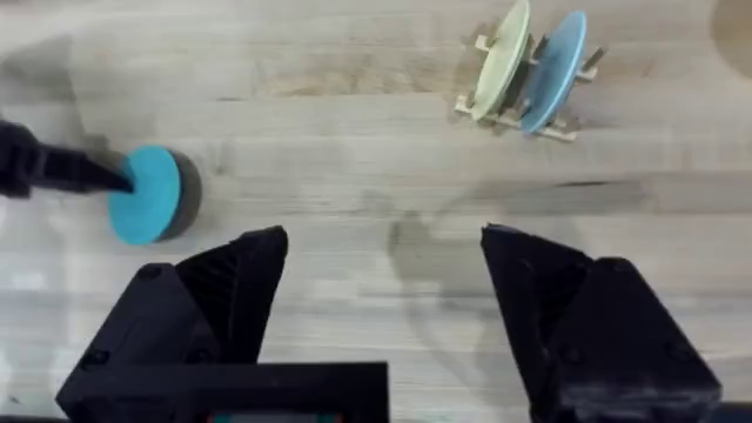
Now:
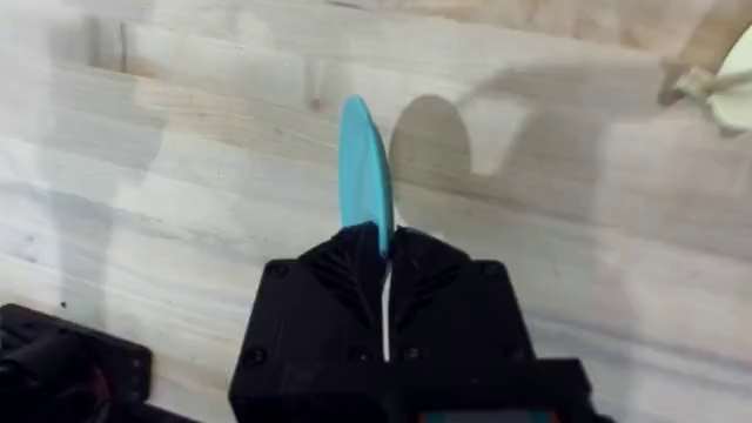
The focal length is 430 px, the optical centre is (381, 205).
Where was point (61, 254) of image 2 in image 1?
[10, 346]
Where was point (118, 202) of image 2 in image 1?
[63, 285]
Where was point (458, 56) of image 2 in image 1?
[313, 119]
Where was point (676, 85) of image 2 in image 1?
[454, 108]
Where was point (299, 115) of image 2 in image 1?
[207, 182]
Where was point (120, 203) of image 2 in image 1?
[65, 285]
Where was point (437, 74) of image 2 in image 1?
[301, 133]
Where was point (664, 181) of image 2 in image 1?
[469, 173]
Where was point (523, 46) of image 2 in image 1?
[354, 104]
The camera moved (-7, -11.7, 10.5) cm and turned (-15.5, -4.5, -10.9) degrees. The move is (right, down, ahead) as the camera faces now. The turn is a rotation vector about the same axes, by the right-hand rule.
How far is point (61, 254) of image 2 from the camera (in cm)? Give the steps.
Same point in image 1: (10, 346)
Lens distortion: small
Without the rotation = (10, 346) rotated by (15.5, 4.5, 10.9) degrees = (67, 159)
Shift in y = 159 - 254 = -95 px
Pixels from centre = 159 - 205 = -46 px
Depth = (focal length * move down - pixels from centre * move ahead) / shift = (430 * (-11.7) - (-46) * 10.5) / (-95) = (-5031 - (-483)) / (-95) = -4548 / (-95) = 47.9 cm
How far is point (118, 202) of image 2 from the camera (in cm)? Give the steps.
Same point in image 1: (63, 285)
Lens distortion: small
Without the rotation = (63, 285) rotated by (15.5, 4.5, 10.9) degrees = (113, 112)
Shift in y = 112 - 202 = -90 px
Pixels from centre = 112 - 205 = -93 px
Depth = (focal length * move down - pixels from centre * move ahead) / shift = (430 * (-11.7) - (-93) * 10.5) / (-90) = (-5031 - (-976.5)) / (-90) = -4054.5 / (-90) = 45.0 cm
